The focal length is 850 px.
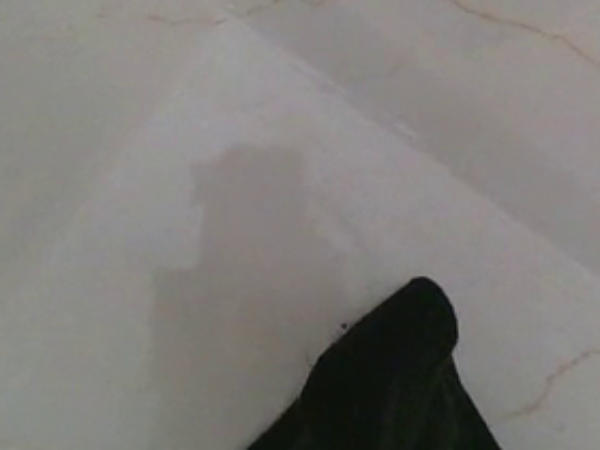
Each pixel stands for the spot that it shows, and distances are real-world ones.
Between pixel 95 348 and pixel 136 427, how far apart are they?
24 mm

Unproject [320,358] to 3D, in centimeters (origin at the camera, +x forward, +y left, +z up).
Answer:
(23.4, -0.6, -3.7)

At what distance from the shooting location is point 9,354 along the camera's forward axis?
23.0cm

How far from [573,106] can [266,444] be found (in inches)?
5.05

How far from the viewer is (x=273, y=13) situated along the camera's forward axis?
0.754 feet

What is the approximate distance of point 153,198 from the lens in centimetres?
23.0

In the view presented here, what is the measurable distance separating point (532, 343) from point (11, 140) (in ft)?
0.505

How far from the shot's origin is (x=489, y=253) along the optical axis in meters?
0.236

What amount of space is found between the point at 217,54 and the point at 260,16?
1.6 cm

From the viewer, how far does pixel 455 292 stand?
0.775 ft

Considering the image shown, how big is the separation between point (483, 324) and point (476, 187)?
39 millimetres

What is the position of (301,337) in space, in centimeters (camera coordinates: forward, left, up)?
(23.4, -0.1, -3.1)

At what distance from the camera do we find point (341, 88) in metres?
0.232

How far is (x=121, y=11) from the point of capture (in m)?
0.228

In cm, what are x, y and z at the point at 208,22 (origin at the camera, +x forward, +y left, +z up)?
(22.9, 2.4, 5.5)

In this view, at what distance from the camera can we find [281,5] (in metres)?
0.230

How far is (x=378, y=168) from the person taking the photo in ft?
0.766

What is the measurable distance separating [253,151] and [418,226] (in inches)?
1.98
